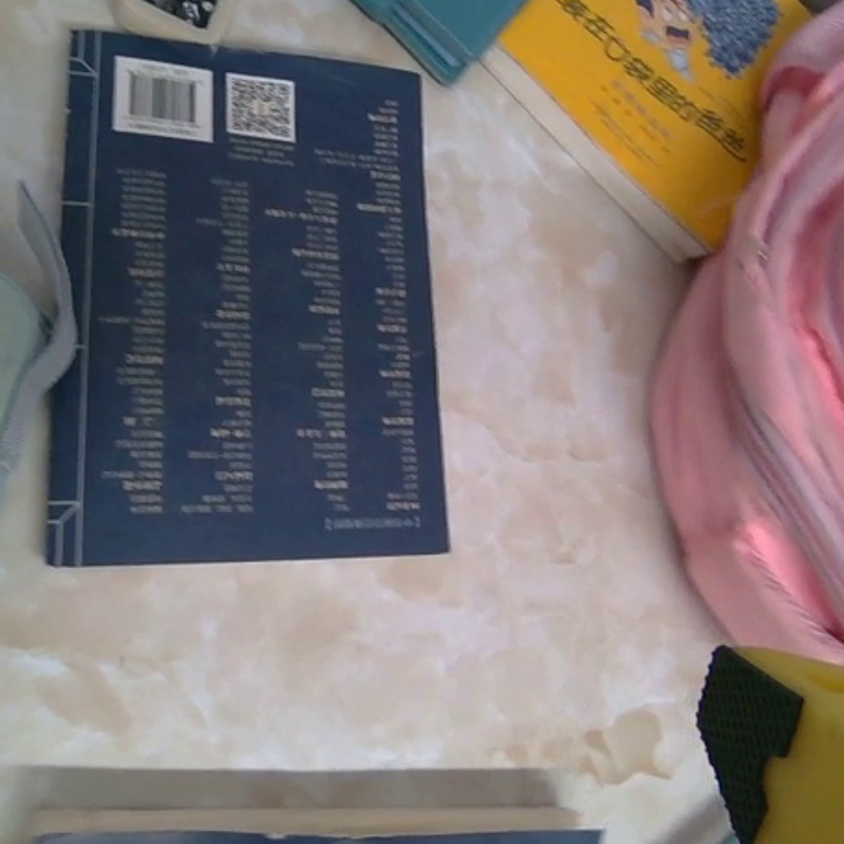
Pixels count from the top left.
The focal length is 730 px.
What's the sideways correction so the jaws line up with the large pink fabric backpack at [798, 410]? 6.9 inches to the right
Relative to the gripper, how far over to the left or right is the yellow book at [637, 58]? 5.7 inches to the right
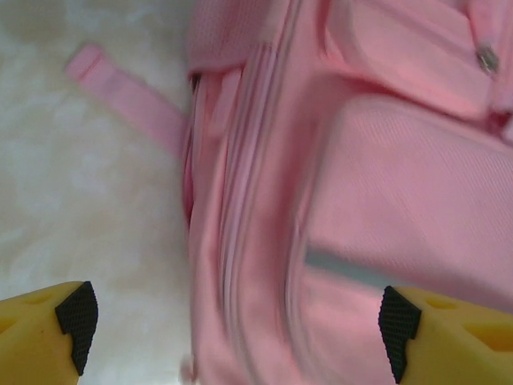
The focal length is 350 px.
What's the sideways correction so the jaws line up with the pink strap at [142, 106]? 2.6 inches to the left
